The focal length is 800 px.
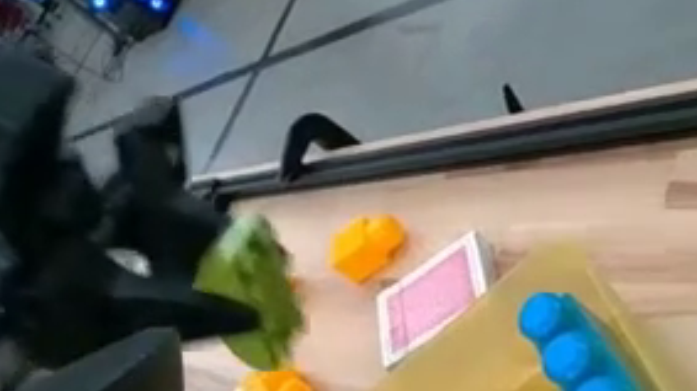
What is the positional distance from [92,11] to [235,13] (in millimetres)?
1436

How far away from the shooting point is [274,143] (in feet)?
9.896

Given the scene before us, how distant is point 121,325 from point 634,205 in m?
0.306

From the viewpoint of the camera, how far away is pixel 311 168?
77.5cm

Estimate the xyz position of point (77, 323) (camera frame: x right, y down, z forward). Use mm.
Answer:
(-103, 49, 311)

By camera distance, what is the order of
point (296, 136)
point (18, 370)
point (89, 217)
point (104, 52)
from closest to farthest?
point (18, 370)
point (89, 217)
point (296, 136)
point (104, 52)

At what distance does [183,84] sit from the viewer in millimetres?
4198

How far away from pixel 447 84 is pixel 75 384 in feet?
7.609

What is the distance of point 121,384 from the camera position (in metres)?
0.089

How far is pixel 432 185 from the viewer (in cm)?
63.7

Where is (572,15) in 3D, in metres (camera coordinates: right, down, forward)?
(0.592, -0.472, 2.091)

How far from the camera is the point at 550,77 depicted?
202.1 cm

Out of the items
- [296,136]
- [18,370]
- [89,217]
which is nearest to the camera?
[18,370]

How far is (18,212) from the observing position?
1.062 feet

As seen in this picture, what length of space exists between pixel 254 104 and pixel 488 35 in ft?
4.283

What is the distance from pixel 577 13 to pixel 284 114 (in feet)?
4.357

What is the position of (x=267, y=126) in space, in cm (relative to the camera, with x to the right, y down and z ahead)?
(-31.0, -26.7, 315.7)

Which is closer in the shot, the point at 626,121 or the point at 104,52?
the point at 626,121

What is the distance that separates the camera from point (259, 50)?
3.638 meters

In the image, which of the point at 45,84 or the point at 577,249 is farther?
the point at 577,249

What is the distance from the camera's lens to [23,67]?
318 millimetres

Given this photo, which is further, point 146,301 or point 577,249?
point 577,249

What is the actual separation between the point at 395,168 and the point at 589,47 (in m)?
1.449
